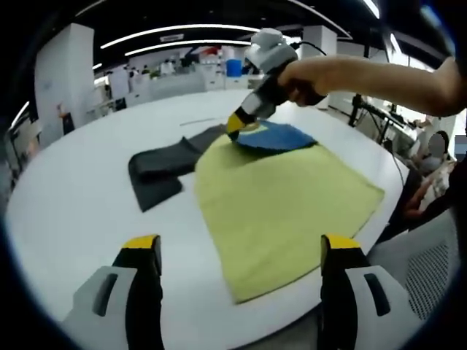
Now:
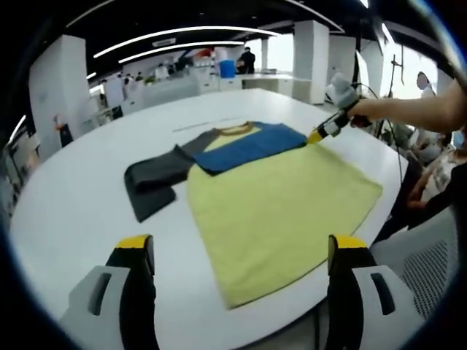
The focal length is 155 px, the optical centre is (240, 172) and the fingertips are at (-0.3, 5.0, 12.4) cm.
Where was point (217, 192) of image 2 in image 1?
[224, 186]
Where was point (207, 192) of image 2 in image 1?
[214, 186]
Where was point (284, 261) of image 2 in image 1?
[288, 258]
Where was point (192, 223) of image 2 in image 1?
[198, 215]
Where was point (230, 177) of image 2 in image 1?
[236, 172]
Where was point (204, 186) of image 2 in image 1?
[211, 179]
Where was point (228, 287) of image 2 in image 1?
[233, 282]
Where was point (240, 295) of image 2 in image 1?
[245, 291]
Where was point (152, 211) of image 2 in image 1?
[157, 201]
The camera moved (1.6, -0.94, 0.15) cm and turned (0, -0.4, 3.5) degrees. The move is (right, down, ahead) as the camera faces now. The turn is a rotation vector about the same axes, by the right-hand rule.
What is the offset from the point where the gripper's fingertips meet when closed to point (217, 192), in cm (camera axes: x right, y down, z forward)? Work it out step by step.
In image 1: (224, 186)
Lens distortion: small
With the camera's turn undone = (224, 186) rotated by (0, 0.4, -3.5) degrees = (226, 187)
Disparity in x = 226 − 217 = 9 px, too small to triangulate
Depth ≈ 27.5 cm
Right of the camera = (x − centre x) × depth / focal length = (217 − 240) × 27.5 / 155 = -4.1 cm
Down from the camera = (y − centre y) × depth / focal length = (192 − 172) × 27.5 / 155 = 3.5 cm
Offset = (right, down, depth) − fingertips = (-4.1, 3.5, 27.5) − (-0.3, 5.0, 12.4) = (-3.8, -1.5, 15.1) cm
Between the fingers? no
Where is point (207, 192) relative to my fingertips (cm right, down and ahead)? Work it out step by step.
In image 1: (214, 186)
Lens distortion: small
With the camera's turn undone = (214, 186) rotated by (0, 0.4, -3.5) degrees = (216, 188)
Disparity in x = 216 − 207 = 9 px, too small to triangulate
Depth ≈ 27.6 cm
Right of the camera = (x − centre x) × depth / focal length = (207 − 240) × 27.6 / 155 = -5.9 cm
Down from the camera = (y − centre y) × depth / focal length = (192 − 172) × 27.6 / 155 = 3.6 cm
Offset = (right, down, depth) − fingertips = (-5.9, 3.6, 27.6) − (-0.3, 5.0, 12.4) = (-5.6, -1.4, 15.2) cm
Between the fingers? no
